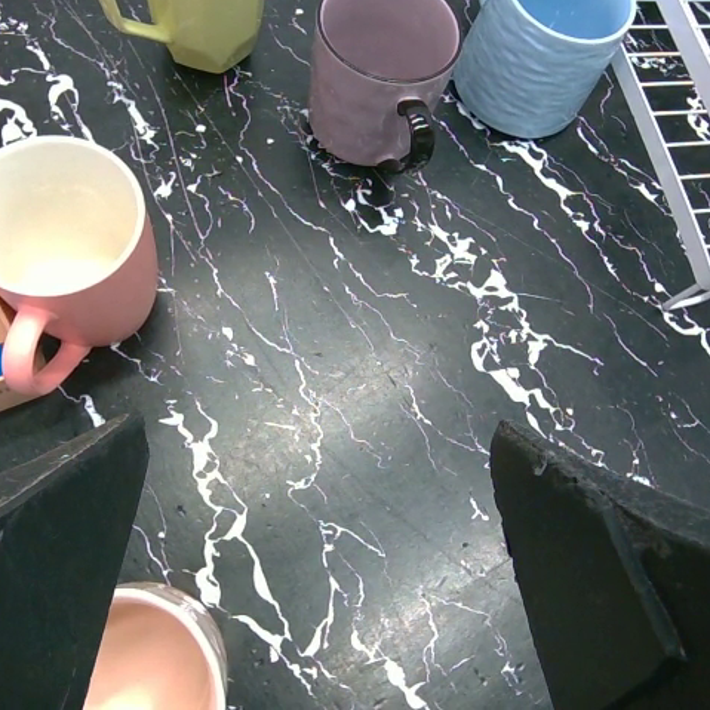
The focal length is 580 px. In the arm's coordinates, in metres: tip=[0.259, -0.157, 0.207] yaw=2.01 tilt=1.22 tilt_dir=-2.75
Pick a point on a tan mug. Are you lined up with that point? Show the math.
Tan mug: at (209, 34)
Where the gripper would land if lowered straight down: (269, 507)
Offset right in the picture ≈ -0.054 m
Offset up in the picture ≈ 0.294 m
Picture right, in the arm's axes = (cos(yaw), sin(yaw)) = (cos(2.01), sin(2.01)) = (-0.425, 0.905)
Picture up, in the arm's axes = (-sin(yaw), cos(yaw)) = (-0.905, -0.425)
Move = offset right · picture right + offset up · picture up = -0.054 · (-0.425, 0.905) + 0.294 · (-0.905, -0.425) = (-0.243, -0.174) m
Target = tip + move = (0.259, -0.157) + (-0.243, -0.174) = (0.016, -0.331) m
Distance to move = √((-0.243)² + (-0.174)²) = 0.299 m
Lined up (within 0.02 m)? 0.299 ≥ 0.02, so no
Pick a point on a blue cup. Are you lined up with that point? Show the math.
Blue cup: at (535, 54)
Where the gripper would land if lowered straight down: (269, 507)
Offset right in the picture ≈ 0.155 m
Offset up in the picture ≈ 0.280 m
Picture right, in the arm's axes = (cos(yaw), sin(yaw)) = (cos(2.01), sin(2.01)) = (-0.425, 0.905)
Picture up, in the arm's axes = (-sin(yaw), cos(yaw)) = (-0.905, -0.425)
Move = offset right · picture right + offset up · picture up = 0.155 · (-0.425, 0.905) + 0.280 · (-0.905, -0.425) = (-0.319, 0.021) m
Target = tip + move = (0.259, -0.157) + (-0.319, 0.021) = (-0.060, -0.136) m
Distance to move = √((-0.319)² + 0.021²) = 0.320 m
Lined up (within 0.02 m)? 0.320 ≥ 0.02, so no
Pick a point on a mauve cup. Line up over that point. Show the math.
Mauve cup: at (384, 51)
Where the gripper would land if lowered straight down: (269, 507)
Offset right in the picture ≈ 0.062 m
Offset up in the picture ≈ 0.295 m
Picture right, in the arm's axes = (cos(yaw), sin(yaw)) = (cos(2.01), sin(2.01)) = (-0.425, 0.905)
Picture up, in the arm's axes = (-sin(yaw), cos(yaw)) = (-0.905, -0.425)
Move = offset right · picture right + offset up · picture up = 0.062 · (-0.425, 0.905) + 0.295 · (-0.905, -0.425) = (-0.293, -0.069) m
Target = tip + move = (0.259, -0.157) + (-0.293, -0.069) = (-0.034, -0.226) m
Distance to move = √((-0.293)² + (-0.069)²) = 0.301 m
Already lined up (within 0.02 m)? 0.301 ≥ 0.02, so no
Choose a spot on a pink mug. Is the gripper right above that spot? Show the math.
Pink mug: at (52, 221)
Where the gripper would land if lowered straight down: (269, 507)
Offset right in the picture ≈ -0.122 m
Offset up in the picture ≈ 0.136 m
Picture right, in the arm's axes = (cos(yaw), sin(yaw)) = (cos(2.01), sin(2.01)) = (-0.425, 0.905)
Picture up, in the arm's axes = (-sin(yaw), cos(yaw)) = (-0.905, -0.425)
Move = offset right · picture right + offset up · picture up = -0.122 · (-0.425, 0.905) + 0.136 · (-0.905, -0.425) = (-0.071, -0.168) m
Target = tip + move = (0.259, -0.157) + (-0.071, -0.168) = (0.188, -0.325) m
Distance to move = √((-0.071)² + (-0.168)²) = 0.182 m
Lined up (within 0.02 m)? 0.182 ≥ 0.02, so no
